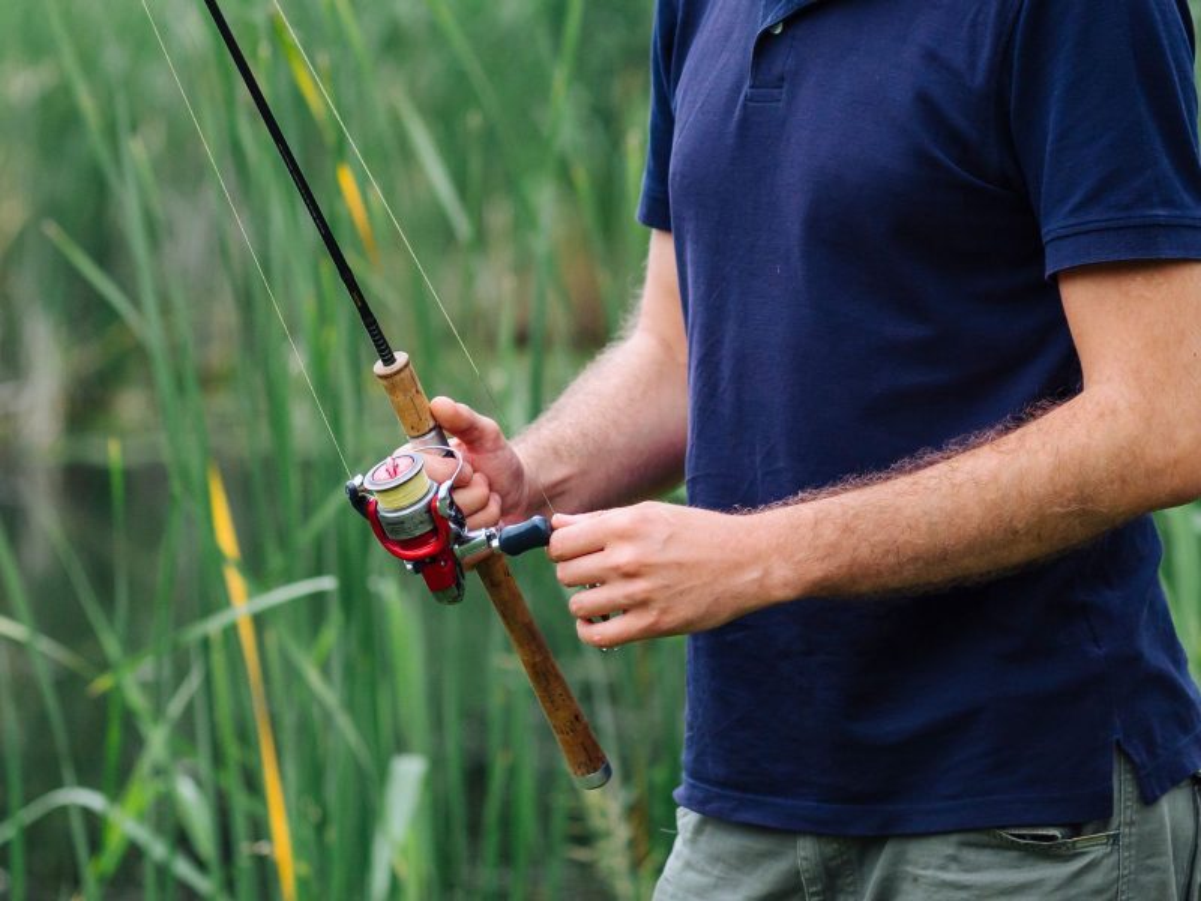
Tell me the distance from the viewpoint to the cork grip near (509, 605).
It's roughly 178.9 cm from the lens.
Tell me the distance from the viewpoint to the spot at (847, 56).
It's roughly 169.9 cm from the lens.
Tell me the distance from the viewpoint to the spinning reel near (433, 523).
It's roughly 168.7 cm from the lens.
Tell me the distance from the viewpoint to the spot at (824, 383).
It's roughly 171.2 cm from the lens.
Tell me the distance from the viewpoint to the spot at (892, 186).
It's roughly 166.7 cm from the lens.
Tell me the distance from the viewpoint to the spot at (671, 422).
It's roughly 198.4 cm from the lens.
